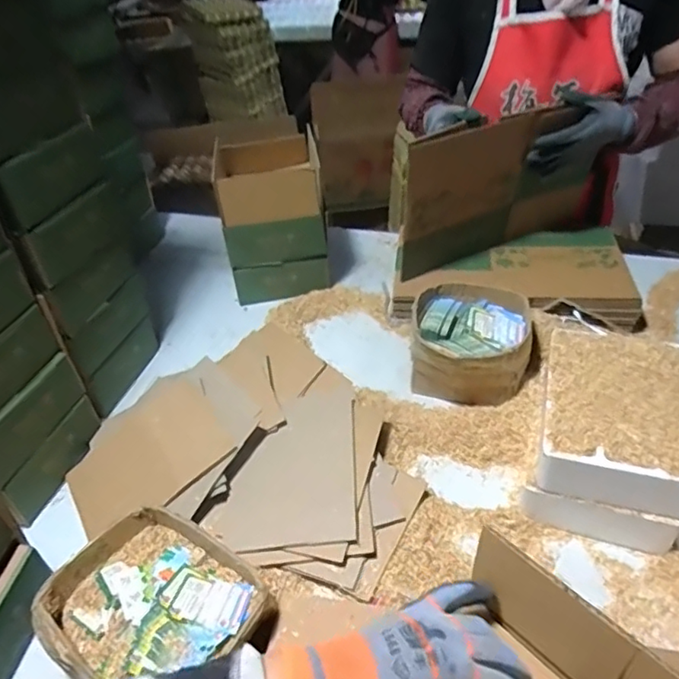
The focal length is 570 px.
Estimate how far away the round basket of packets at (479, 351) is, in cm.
93.2
